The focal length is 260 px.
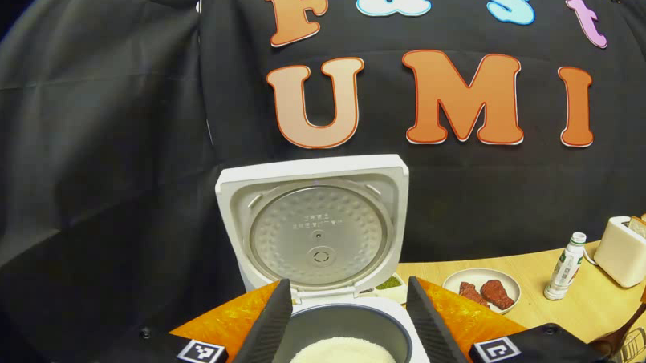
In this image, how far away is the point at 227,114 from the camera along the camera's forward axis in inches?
34.58

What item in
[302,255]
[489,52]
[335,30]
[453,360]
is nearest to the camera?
[453,360]

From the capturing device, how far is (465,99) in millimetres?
577

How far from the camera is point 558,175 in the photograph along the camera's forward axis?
52.7 cm

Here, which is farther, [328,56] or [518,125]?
[328,56]

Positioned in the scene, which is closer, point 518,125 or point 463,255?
point 518,125

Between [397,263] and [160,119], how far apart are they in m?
0.791

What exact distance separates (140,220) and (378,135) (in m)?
0.745

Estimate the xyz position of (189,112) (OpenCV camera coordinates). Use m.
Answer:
(-0.483, -0.277, 0.802)

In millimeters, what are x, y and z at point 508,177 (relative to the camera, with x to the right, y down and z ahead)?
(527, -12, 593)

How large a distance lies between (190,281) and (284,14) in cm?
108.9

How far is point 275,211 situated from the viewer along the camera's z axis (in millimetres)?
305

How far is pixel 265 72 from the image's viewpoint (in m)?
0.796

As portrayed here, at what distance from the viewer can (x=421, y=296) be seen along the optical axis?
11.4 centimetres

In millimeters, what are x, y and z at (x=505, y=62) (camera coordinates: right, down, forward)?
(494, -378, 497)

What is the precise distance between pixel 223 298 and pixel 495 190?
3.511ft

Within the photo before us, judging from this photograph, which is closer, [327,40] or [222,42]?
[327,40]

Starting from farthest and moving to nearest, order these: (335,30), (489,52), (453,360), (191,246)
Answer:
(191,246), (335,30), (489,52), (453,360)

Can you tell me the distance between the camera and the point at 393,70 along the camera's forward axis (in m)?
0.635

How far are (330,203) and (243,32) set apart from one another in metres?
0.882

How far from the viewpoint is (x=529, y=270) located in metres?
0.512

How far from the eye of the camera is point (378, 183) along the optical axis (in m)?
0.294

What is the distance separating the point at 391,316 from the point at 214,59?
3.415ft
